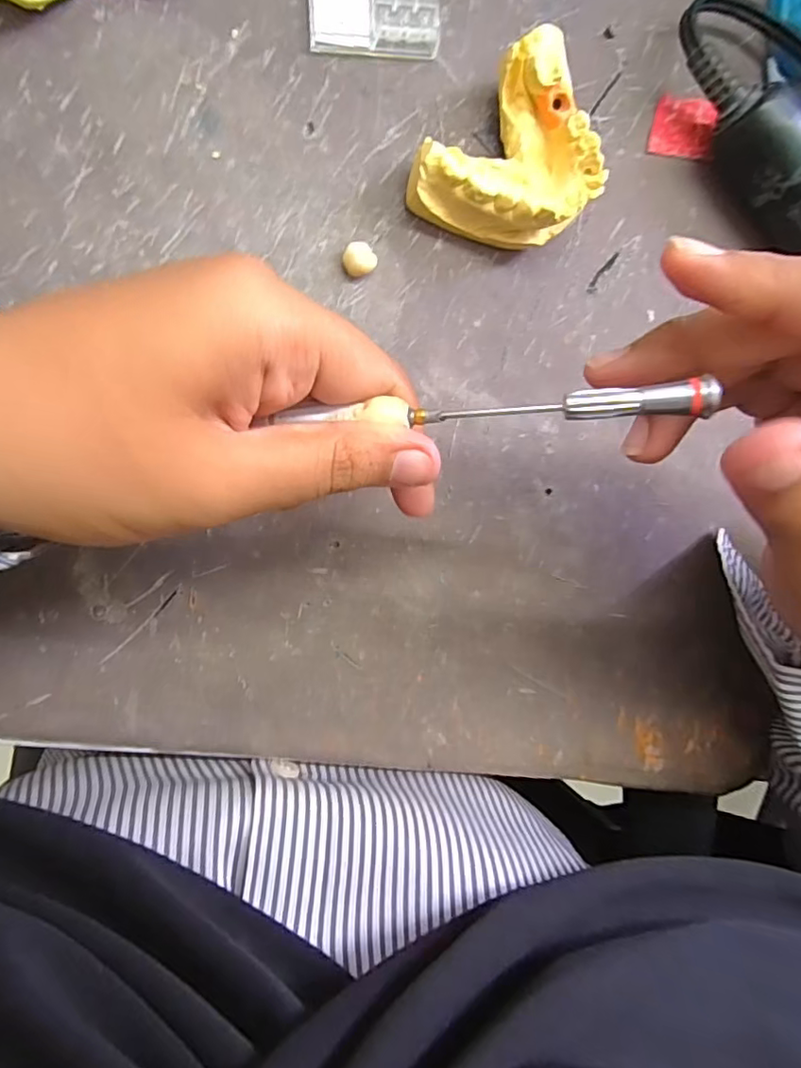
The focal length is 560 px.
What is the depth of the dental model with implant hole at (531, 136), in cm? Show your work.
Edge pixels: (563, 36), (407, 208)
Actual span across the line of sight: about 7.9 cm
Span in pixels = sqrt((563 - 407)^2 + (208 - 36)^2) = 232 px
Depth = focal length * actual span / span in pixels = 560 * 7.9 / 232 = 19.1 cm
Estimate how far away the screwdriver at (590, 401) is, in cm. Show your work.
Edge pixels: (422, 412), (721, 407)
Actual span across the line of sight: about 6.7 cm
Span in pixels = sqrt((721 - 422)^2 + (412 - 407)^2) = 299 px
Depth = focal length * actual span / span in pixels = 560 * 6.7 / 299 = 12.5 cm
